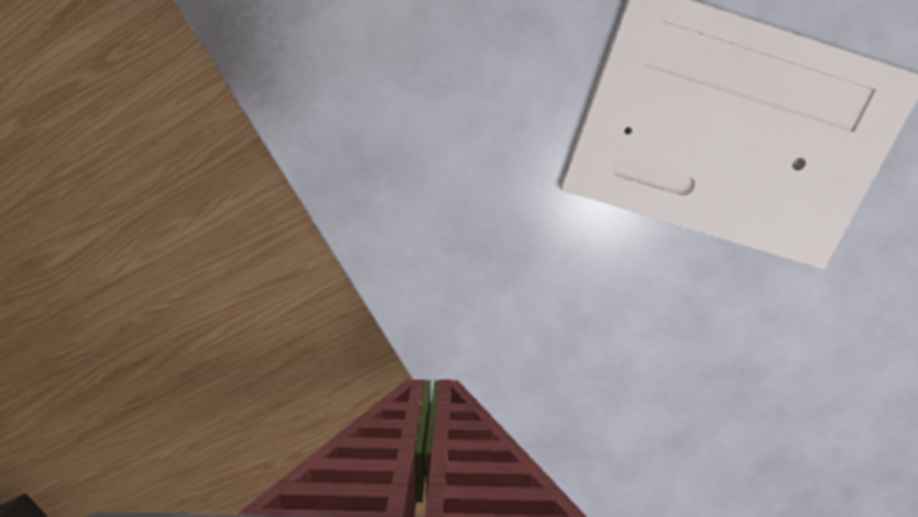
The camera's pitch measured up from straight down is 18 degrees.
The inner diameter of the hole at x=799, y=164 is 10 millimetres.
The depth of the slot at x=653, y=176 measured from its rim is 6 millimetres.
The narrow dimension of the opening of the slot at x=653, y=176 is 15 millimetres.
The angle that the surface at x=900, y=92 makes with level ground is 0 degrees.
